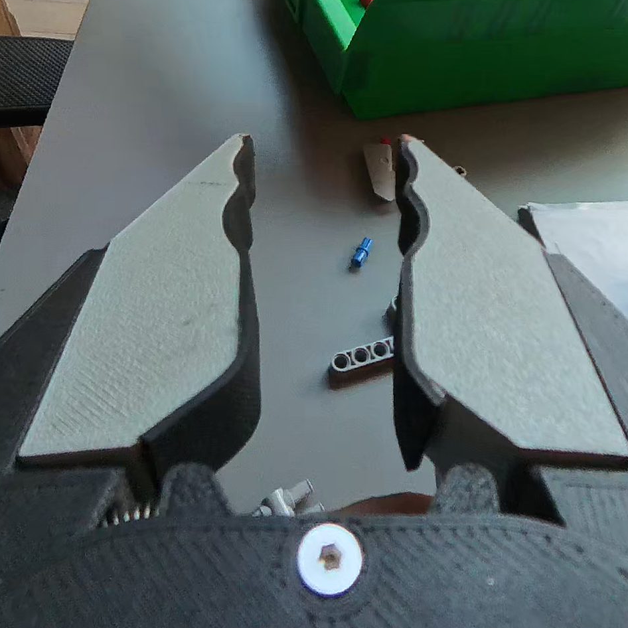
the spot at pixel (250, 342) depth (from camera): 8.1 centimeters
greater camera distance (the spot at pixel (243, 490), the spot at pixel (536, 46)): the spot at pixel (536, 46)
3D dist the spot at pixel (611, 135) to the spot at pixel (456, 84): 10.5 centimeters
